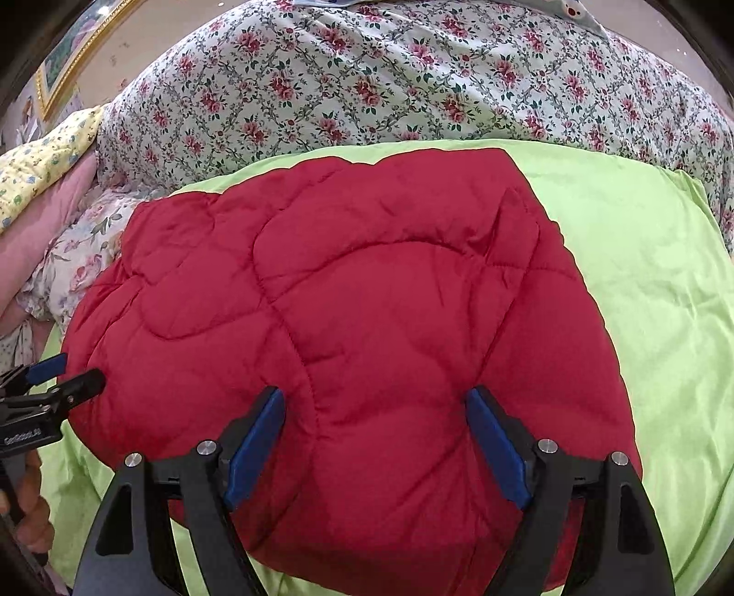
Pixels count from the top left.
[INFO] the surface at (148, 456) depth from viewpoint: 4 in
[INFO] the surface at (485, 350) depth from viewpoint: 5 in
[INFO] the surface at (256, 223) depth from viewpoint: 8 in
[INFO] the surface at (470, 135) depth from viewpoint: 16 in
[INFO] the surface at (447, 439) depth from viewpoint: 4 in
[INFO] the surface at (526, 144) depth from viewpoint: 14 in
